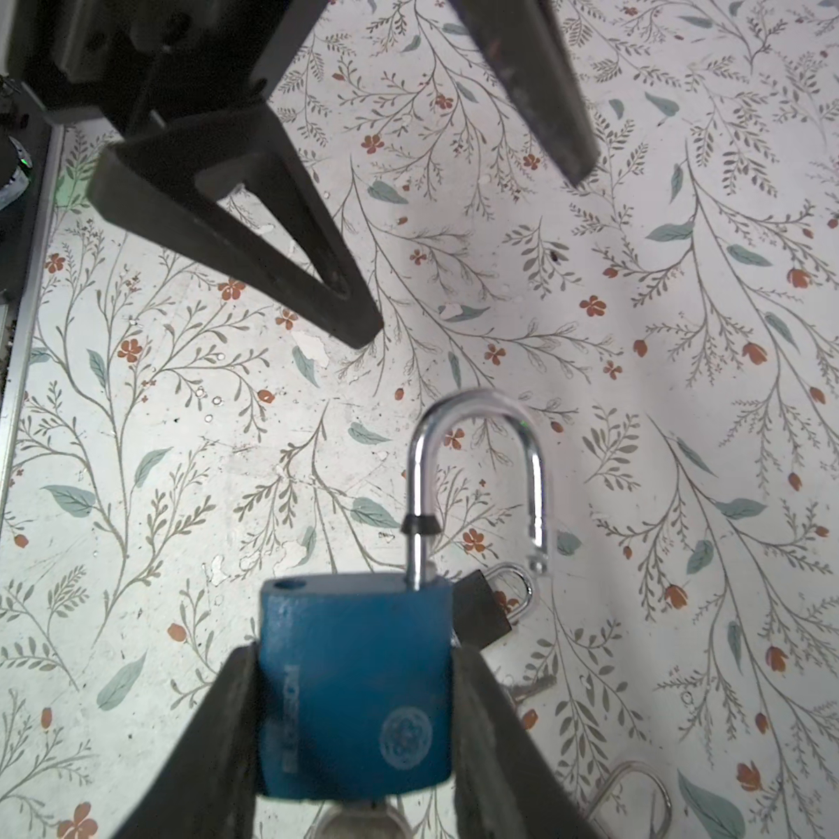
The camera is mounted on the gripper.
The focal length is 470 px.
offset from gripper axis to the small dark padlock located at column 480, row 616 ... Right: 6.5 centimetres and down: 11.1 centimetres.
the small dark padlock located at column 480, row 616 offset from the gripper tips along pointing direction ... 10.7 centimetres.
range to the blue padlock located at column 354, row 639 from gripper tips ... 1.4 centimetres.
